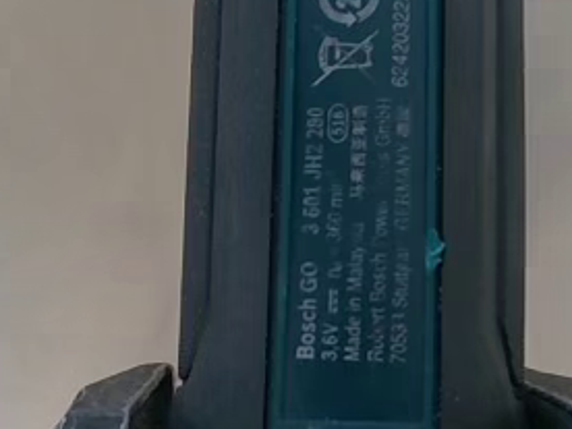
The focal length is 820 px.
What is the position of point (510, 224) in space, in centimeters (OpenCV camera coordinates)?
(2.1, 0.1, 7.7)

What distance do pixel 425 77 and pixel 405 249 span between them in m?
0.016

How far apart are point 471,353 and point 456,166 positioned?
1.7 cm

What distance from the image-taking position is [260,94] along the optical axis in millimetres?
77

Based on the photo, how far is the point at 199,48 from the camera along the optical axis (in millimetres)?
84

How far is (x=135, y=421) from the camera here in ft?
0.245

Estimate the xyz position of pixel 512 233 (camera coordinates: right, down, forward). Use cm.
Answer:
(2.1, 0.2, 7.7)

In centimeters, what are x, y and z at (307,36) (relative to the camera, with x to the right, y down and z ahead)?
(0.2, -1.6, 7.6)

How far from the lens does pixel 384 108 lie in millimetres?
75

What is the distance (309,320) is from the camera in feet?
0.236

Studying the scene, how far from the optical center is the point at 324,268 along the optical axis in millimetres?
72

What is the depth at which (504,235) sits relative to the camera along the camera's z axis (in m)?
0.076

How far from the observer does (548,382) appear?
8.1 cm

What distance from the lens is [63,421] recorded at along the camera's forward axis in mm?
74

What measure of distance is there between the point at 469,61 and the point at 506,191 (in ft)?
0.041
